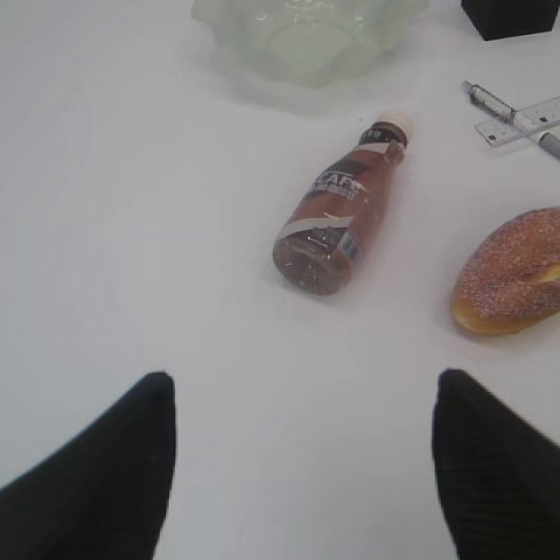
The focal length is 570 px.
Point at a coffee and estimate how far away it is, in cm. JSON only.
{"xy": [338, 223], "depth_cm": 37.6}
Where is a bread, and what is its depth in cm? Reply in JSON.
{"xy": [529, 270], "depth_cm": 34.9}
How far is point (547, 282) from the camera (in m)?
0.348
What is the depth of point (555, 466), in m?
0.082
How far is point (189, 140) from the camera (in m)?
0.514
